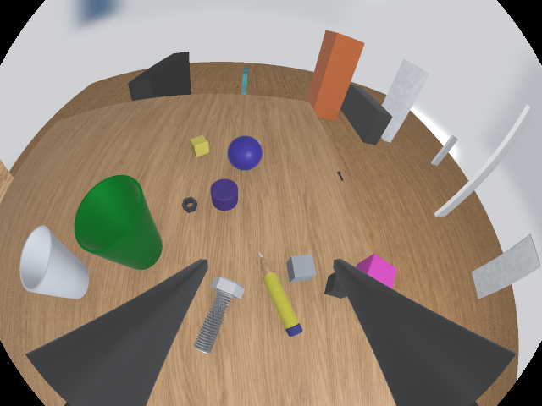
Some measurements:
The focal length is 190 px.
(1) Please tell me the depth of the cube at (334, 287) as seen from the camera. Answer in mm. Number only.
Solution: 195
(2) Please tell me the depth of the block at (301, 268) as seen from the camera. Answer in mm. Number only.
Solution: 202
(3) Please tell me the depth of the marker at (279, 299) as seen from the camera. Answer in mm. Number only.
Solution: 187
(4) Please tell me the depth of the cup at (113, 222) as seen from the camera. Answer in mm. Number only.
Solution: 177
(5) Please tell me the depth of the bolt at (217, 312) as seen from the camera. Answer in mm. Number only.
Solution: 165
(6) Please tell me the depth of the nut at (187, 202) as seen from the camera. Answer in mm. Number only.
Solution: 254
